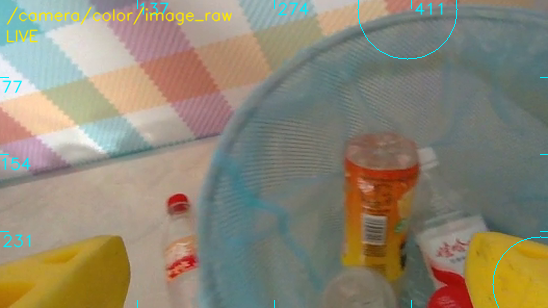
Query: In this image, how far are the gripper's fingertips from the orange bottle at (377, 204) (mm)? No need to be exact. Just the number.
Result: 246
